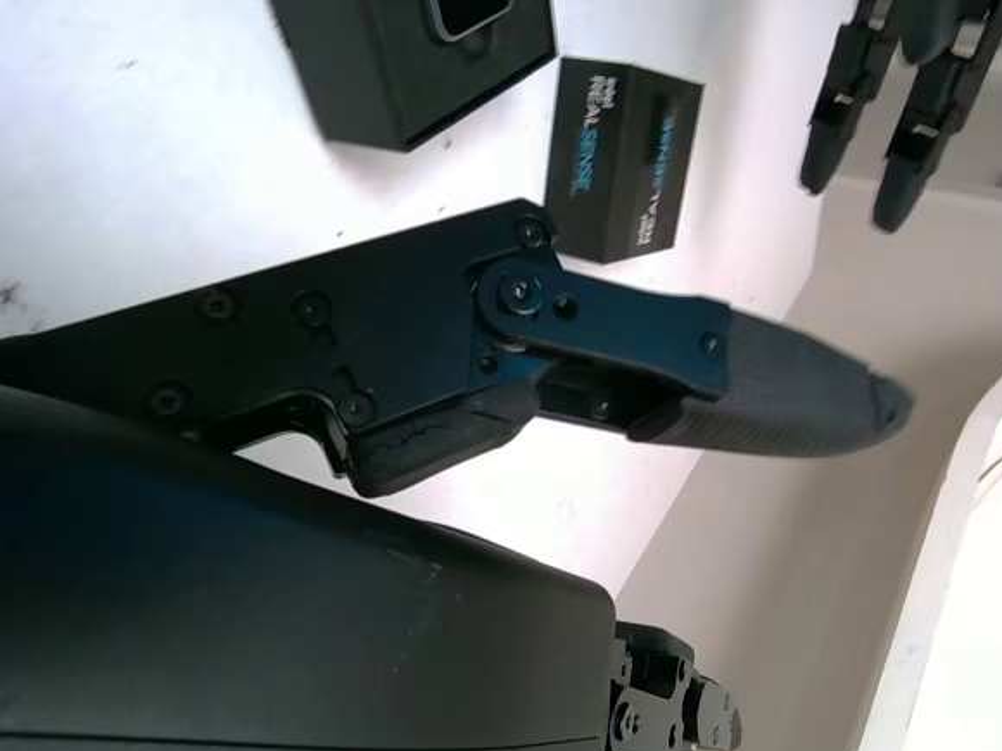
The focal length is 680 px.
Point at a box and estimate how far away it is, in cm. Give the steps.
Pixel: (624, 128)
Edge pixels: (601, 262), (634, 66)
Apparent size = sqrt((634 - 601)^2 + (262 - 66)^2) = 199 px
Real size: about 8.9 cm
Depth = focal length * real size / apparent size = 680 * 8.9 / 199 = 30.4 cm
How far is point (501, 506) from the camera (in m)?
0.419
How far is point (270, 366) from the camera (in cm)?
7.6
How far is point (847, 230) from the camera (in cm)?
131.2
